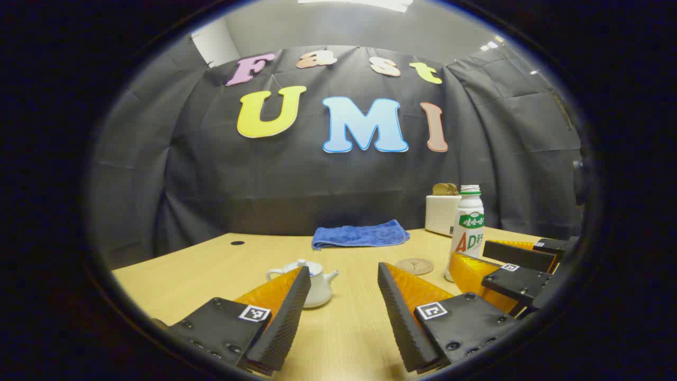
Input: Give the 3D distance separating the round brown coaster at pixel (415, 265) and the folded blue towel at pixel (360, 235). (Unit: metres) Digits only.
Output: 0.279
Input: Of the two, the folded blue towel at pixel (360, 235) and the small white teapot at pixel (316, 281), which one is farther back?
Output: folded blue towel
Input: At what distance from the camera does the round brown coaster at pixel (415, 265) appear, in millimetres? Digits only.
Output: 331
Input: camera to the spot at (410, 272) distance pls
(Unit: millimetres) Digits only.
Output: 304
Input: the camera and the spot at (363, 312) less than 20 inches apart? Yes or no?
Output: yes
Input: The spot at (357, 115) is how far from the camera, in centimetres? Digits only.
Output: 70.8
